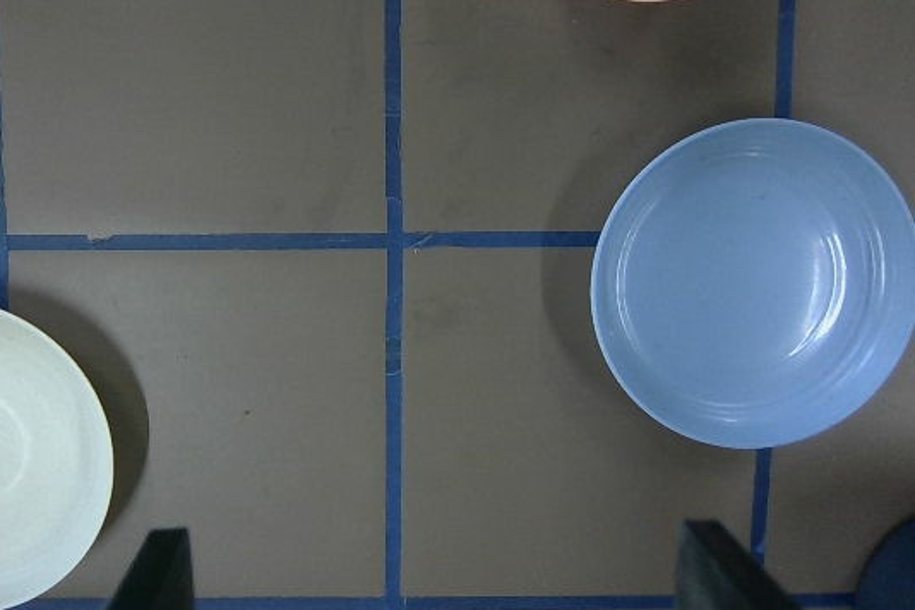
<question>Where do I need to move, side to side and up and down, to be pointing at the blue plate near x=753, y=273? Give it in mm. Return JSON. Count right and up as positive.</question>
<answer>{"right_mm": 225, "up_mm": 9}</answer>
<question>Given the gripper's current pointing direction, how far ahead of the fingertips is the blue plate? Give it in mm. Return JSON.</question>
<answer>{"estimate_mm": 340}</answer>
